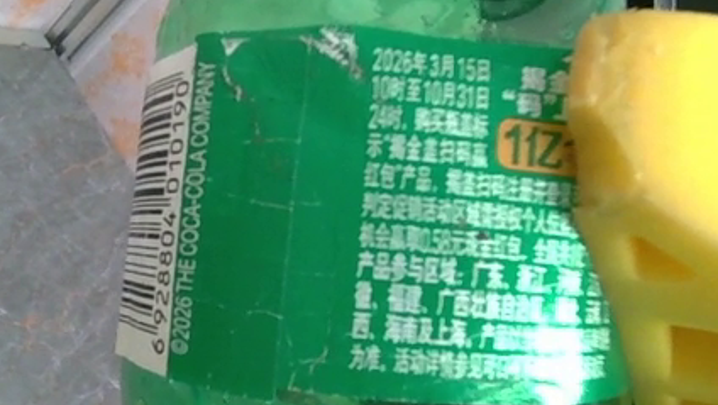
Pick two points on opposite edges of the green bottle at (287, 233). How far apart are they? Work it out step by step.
Actual size ≈ 4.2 cm
Edge pixels: (131, 233), (574, 233)
Size in the image = 574 − 131 = 443 px
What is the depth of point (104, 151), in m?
0.666
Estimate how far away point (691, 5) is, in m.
0.137
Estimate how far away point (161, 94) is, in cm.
6.6
